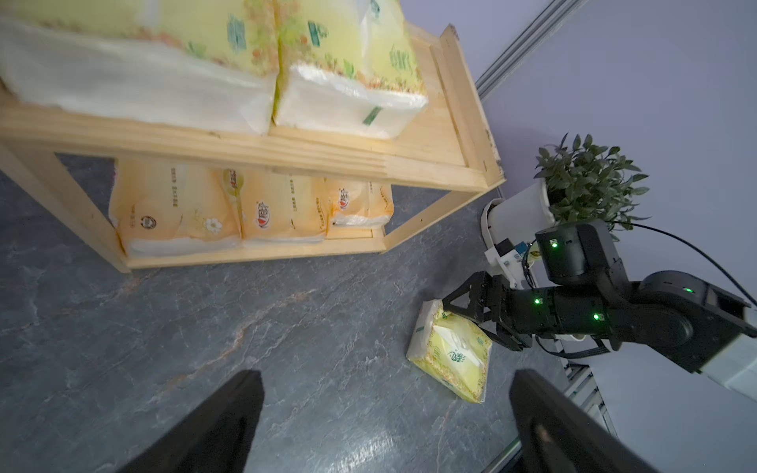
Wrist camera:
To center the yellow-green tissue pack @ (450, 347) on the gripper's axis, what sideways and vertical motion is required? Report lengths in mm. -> 102 to the right, then 227 down
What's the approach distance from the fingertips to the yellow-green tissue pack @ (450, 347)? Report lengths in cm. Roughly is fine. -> 21
